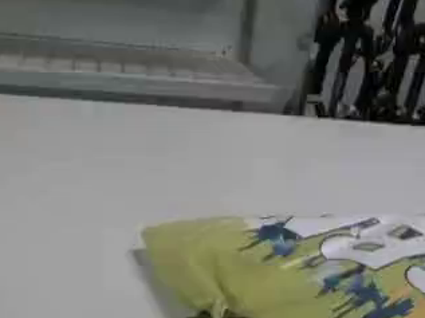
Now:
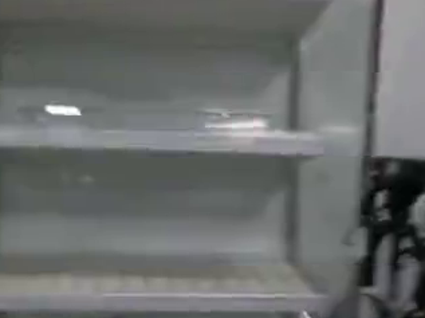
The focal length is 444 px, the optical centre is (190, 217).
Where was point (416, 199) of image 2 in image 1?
out of view
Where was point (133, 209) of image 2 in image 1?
out of view
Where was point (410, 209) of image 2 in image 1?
[369, 10]
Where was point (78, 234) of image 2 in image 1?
[15, 12]
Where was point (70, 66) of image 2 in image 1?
out of view
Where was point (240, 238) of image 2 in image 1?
[193, 32]
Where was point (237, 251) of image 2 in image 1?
[189, 47]
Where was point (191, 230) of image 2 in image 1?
[141, 18]
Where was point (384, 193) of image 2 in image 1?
out of view
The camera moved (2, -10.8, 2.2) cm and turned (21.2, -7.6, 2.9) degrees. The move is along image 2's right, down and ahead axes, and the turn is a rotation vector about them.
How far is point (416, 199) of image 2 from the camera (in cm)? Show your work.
Same point in image 1: out of view, so can't triangulate
Estimated depth ≈ 112.0 cm
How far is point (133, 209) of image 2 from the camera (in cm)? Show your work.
Same point in image 1: out of view, so can't triangulate
Estimated depth ≈ 134.6 cm
